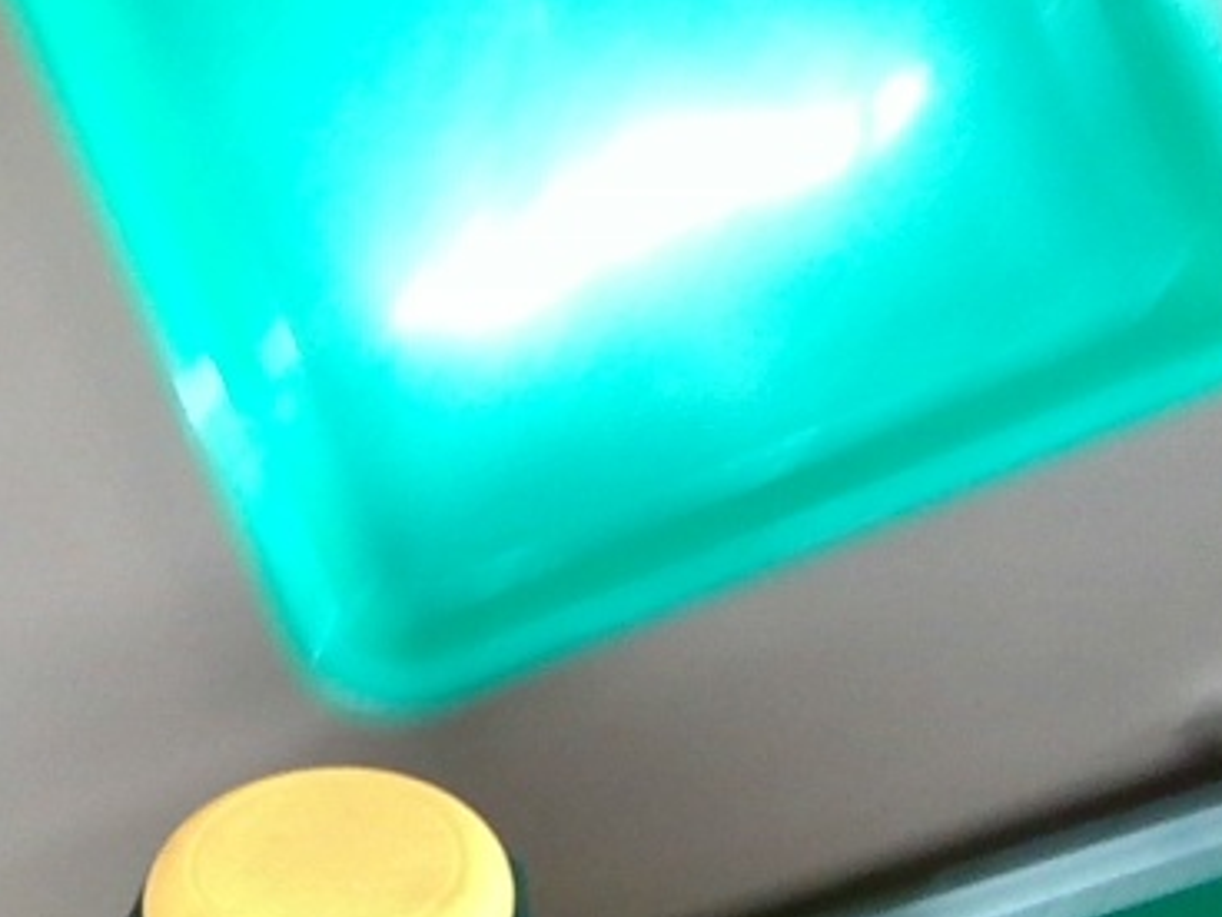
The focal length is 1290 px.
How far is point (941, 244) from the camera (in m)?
0.31
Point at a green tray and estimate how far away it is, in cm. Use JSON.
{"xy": [669, 114], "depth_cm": 31.6}
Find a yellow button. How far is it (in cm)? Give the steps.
Position in the image: (323, 902)
Edge pixels: (144, 905), (513, 905)
Size in the image = 513 - 144 = 369 px
Real size ≈ 3.8 cm
Distance = focal length · real size / size in the image = 1290 · 3.8 / 369 = 13.3 cm
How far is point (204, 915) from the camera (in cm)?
12.8
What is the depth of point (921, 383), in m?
0.31
